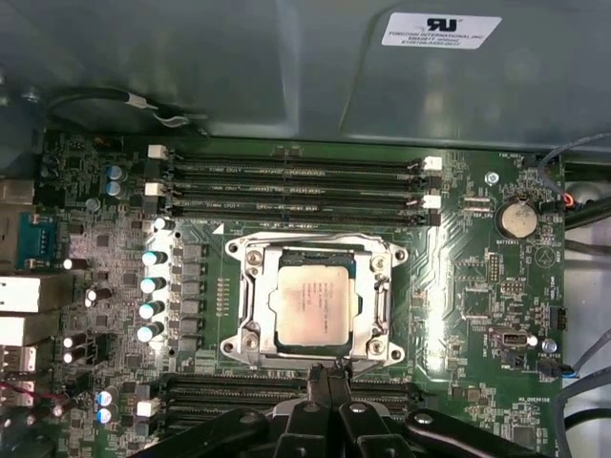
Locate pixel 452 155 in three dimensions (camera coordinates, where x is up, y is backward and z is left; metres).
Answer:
(0.046, -0.220, -0.086)

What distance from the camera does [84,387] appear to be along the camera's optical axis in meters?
0.208

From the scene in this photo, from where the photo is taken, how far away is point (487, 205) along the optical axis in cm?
21.9

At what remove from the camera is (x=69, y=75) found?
151 mm

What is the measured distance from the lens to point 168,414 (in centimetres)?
20.5

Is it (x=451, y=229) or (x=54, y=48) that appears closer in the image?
(x=54, y=48)

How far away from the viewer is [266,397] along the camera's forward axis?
0.210m

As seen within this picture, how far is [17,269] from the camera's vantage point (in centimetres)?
20.3

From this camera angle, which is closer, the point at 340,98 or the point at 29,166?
the point at 340,98

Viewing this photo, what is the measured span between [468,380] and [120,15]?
234 mm

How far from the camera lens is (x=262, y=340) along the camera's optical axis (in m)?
0.206

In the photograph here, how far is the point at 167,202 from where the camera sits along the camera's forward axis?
0.679ft

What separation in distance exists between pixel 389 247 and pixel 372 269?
0.017m

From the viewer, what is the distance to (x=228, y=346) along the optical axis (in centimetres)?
21.5

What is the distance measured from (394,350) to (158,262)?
0.467ft

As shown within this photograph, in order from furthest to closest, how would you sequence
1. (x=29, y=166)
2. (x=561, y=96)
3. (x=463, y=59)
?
(x=29, y=166)
(x=561, y=96)
(x=463, y=59)

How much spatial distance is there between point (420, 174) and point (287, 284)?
9.5cm

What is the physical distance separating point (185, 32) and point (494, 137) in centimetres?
16.5

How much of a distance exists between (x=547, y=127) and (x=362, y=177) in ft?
0.311

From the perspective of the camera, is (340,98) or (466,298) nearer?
(340,98)

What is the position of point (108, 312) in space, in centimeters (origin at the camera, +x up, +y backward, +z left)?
(-4.5, -21.4, 11.2)

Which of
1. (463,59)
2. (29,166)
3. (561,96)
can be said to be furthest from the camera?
(29,166)

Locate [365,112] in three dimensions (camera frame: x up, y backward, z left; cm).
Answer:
(5.7, -17.6, -2.8)
